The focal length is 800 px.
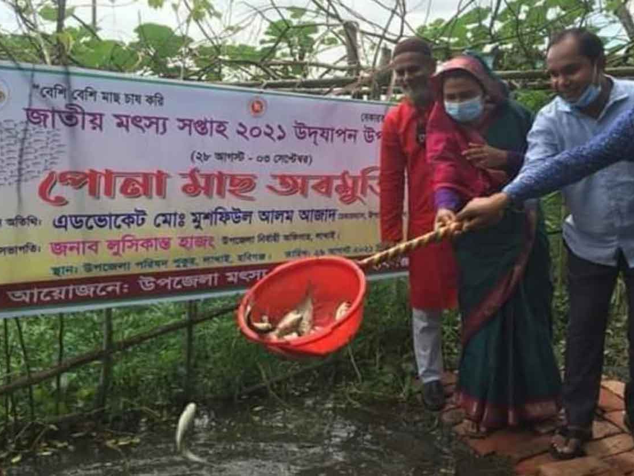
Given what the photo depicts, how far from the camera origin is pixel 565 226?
128 inches

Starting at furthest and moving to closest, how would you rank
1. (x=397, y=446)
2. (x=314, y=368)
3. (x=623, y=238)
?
(x=314, y=368) → (x=397, y=446) → (x=623, y=238)

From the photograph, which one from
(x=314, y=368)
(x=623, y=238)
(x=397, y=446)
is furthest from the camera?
(x=314, y=368)

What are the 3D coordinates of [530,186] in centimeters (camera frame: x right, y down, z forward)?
(77, -19, 283)

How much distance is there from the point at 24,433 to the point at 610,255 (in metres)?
2.63

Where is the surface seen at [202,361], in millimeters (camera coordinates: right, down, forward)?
(-599, 645, 4226)

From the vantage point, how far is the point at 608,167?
9.61ft

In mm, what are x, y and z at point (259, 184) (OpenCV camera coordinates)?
(-264, -246, 3715)

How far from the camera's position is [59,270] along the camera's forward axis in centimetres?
321

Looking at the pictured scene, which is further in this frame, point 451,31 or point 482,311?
point 451,31

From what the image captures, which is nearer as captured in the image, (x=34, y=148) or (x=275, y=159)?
(x=34, y=148)

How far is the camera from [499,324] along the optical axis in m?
3.39

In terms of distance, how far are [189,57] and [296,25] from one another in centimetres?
71

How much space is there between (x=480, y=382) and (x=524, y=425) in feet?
1.00

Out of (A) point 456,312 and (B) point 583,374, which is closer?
(B) point 583,374

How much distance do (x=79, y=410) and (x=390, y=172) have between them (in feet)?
5.96

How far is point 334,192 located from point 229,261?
0.68m

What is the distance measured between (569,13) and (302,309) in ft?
10.1

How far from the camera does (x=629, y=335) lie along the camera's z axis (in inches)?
123

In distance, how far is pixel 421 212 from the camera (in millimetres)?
3743

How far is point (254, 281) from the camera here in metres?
3.77

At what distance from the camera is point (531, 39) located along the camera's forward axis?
4829 mm

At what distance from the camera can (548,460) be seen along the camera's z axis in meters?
3.27
